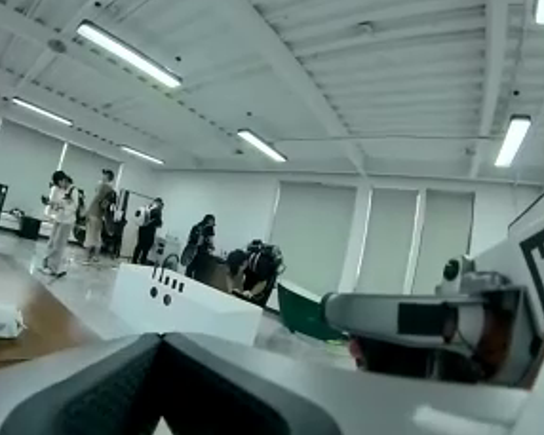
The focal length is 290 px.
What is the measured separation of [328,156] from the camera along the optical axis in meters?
4.92

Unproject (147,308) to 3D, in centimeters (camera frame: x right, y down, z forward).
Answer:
(-111.4, 90.0, 251.6)

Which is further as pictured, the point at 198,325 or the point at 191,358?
the point at 198,325

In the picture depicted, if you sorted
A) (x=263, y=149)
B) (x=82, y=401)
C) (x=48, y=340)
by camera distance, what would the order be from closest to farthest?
(x=82, y=401) < (x=48, y=340) < (x=263, y=149)

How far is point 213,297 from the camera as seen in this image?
2.60 metres

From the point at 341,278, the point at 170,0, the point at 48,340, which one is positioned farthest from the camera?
the point at 341,278

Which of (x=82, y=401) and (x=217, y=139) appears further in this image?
(x=217, y=139)

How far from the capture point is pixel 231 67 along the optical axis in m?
2.80

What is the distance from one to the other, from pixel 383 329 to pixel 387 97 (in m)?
3.35

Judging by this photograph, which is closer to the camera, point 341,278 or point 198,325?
point 198,325

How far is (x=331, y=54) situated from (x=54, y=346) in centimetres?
284.6

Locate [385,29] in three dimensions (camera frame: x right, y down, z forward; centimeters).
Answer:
(98.0, -139.1, 209.9)

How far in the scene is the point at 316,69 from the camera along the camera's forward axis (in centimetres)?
273.0

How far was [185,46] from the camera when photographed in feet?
8.06

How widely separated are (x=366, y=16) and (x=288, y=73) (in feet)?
2.68

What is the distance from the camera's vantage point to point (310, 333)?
4.19 m

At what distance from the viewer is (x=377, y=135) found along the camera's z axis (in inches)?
150.09

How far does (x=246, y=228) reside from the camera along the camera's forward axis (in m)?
5.34

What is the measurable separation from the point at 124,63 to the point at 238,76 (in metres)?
1.37

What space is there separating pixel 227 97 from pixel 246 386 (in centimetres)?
376.0

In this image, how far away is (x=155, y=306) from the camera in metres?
2.49

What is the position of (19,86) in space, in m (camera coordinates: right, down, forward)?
(-3.596, -2.005, 2.876)

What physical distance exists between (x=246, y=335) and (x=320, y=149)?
10.225 ft
